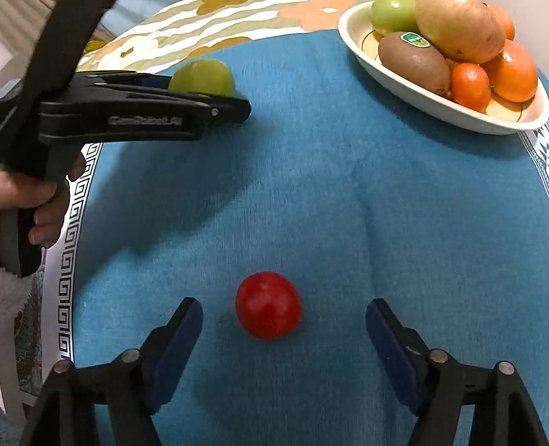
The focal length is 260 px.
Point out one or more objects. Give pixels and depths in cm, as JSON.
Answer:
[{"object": "blue cloth", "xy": [367, 200], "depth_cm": 14.5}, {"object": "small red fruit", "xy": [268, 305], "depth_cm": 11.1}]

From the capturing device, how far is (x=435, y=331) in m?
0.11

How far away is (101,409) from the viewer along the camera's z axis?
0.414ft

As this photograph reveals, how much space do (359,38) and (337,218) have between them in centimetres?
18.2

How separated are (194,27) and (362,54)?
834 mm

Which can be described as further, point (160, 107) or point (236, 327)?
point (236, 327)

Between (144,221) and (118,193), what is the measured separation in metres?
0.05

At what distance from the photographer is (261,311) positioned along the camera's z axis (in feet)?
0.36

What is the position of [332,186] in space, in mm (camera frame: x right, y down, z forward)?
(34, -22, 153)

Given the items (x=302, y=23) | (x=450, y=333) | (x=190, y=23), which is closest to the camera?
(x=450, y=333)

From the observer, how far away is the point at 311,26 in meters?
0.53

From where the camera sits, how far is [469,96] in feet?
0.41

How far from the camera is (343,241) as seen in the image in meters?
0.14

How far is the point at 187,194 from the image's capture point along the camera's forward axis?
0.17 metres

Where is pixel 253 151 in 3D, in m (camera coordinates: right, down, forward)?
(-0.015, -0.050, 0.175)

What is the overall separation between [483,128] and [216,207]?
0.18 meters

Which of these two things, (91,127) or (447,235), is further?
(447,235)

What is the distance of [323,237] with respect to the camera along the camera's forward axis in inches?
5.61
